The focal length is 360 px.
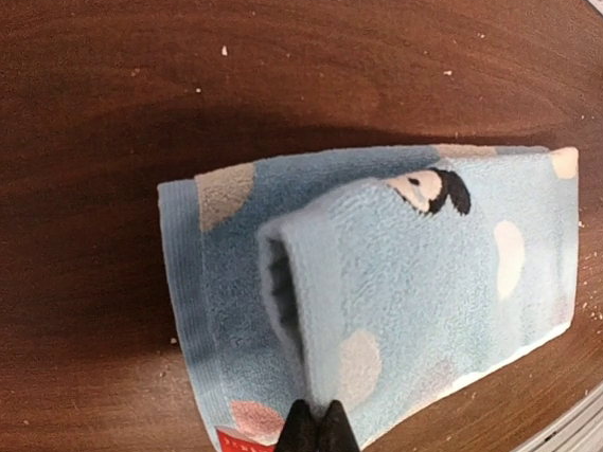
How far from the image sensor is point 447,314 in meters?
0.15

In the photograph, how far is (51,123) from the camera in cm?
11.9

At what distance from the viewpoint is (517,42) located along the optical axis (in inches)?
7.73

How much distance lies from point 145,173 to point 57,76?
0.06 m

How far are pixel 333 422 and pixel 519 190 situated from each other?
0.526 ft

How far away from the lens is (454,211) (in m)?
0.14

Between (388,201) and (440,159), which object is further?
(440,159)

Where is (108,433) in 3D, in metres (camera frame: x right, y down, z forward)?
(-0.092, 0.097, 0.131)

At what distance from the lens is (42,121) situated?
11.8cm

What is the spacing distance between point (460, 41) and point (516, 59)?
0.181ft

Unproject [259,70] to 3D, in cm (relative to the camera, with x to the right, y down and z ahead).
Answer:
(-1.9, -6.8, 14.6)

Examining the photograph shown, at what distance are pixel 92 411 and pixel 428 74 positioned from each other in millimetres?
238

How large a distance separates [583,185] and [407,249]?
8.82 inches

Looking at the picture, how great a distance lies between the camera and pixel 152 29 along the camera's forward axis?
0.425 feet

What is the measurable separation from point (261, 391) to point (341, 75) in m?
0.14

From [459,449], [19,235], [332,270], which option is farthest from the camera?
[459,449]

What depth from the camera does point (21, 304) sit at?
4.66 inches

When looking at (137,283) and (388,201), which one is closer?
(388,201)

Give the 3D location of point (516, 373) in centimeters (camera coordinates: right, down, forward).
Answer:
(15.5, 10.7, 21.0)

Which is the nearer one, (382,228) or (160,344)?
(382,228)

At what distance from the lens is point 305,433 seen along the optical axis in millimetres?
74

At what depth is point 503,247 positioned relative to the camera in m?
0.17

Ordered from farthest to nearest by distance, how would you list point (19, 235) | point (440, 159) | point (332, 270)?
point (440, 159), point (19, 235), point (332, 270)
